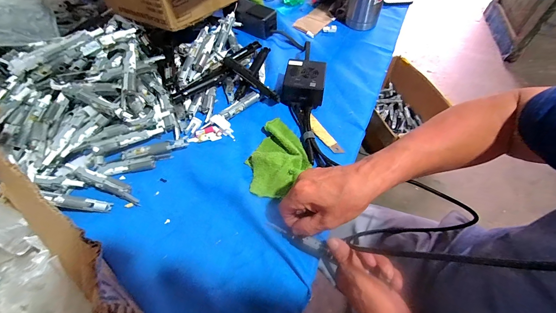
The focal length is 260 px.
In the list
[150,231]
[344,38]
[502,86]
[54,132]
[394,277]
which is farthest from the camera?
[502,86]

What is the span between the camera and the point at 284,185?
38.2 centimetres

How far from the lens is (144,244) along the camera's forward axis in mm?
350

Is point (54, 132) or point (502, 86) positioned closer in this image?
point (54, 132)

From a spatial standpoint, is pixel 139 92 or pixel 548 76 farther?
pixel 548 76

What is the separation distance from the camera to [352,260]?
1.013ft

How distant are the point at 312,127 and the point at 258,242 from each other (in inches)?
8.47

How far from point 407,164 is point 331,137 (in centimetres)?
16.5

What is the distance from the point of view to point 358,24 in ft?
1.98

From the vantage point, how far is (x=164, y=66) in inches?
19.07

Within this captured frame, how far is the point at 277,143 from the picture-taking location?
432mm

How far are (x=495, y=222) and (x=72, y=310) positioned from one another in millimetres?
1334

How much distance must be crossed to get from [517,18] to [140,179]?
1.98 m

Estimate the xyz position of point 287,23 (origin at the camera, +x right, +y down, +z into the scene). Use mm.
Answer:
(22, -322, 627)

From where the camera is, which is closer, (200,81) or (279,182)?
(279,182)

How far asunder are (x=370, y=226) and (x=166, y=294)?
0.32 metres

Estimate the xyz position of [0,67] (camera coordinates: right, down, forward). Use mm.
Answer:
(-520, -166, 485)

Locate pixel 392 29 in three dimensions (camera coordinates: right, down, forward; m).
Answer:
(0.272, -0.303, 0.617)

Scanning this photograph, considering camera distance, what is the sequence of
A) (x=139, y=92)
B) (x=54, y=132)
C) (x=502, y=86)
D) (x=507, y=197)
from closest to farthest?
(x=54, y=132) → (x=139, y=92) → (x=507, y=197) → (x=502, y=86)

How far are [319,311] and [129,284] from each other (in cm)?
73.7

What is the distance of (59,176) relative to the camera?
1.268 ft

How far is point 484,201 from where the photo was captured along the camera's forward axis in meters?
1.05

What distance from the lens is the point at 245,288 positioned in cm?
31.9
